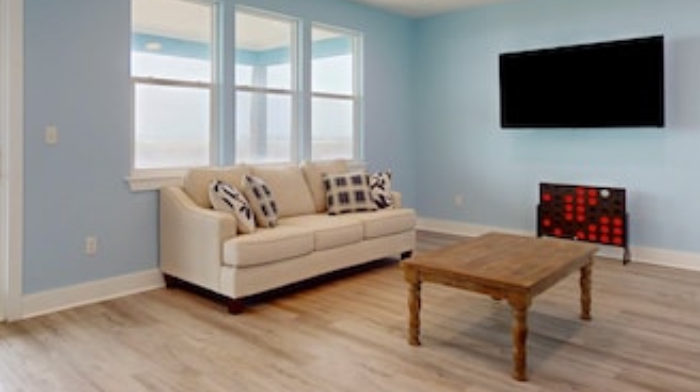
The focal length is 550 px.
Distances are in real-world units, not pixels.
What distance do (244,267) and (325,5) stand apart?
3.13 metres

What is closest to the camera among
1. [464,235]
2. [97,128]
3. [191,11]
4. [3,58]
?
[3,58]

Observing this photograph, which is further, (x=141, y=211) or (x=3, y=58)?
(x=141, y=211)

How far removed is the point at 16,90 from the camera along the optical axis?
10.3 ft

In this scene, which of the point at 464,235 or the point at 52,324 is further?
the point at 464,235

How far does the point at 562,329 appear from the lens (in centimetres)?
362

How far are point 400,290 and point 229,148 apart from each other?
70.8 inches

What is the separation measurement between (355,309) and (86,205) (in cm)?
197

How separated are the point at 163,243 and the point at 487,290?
236cm

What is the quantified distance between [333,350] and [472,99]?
418 cm

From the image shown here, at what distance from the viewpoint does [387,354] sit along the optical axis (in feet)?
10.2

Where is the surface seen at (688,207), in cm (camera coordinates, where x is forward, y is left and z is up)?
(540, -289, -5)

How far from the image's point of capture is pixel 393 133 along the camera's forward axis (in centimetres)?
666

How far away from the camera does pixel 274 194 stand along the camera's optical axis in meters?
4.62

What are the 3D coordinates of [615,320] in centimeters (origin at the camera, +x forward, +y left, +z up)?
(383, -160, -74)

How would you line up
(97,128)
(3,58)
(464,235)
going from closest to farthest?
(3,58) < (97,128) < (464,235)

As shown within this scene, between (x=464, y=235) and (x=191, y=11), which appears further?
(x=464, y=235)

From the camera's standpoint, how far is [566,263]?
11.0 ft

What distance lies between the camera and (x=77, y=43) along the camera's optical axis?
3.46 meters

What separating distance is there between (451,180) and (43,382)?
5097mm

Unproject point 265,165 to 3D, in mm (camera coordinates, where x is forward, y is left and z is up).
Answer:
(5089, 811, 301)

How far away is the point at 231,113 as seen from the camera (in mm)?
4611

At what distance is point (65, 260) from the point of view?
3516 mm
